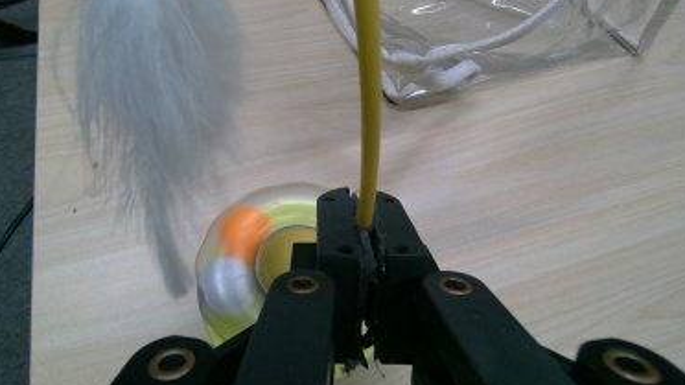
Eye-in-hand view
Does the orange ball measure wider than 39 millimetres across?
Nope.
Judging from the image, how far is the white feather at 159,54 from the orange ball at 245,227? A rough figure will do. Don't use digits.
One hundred ninety-six millimetres.
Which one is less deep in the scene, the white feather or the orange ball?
The orange ball.
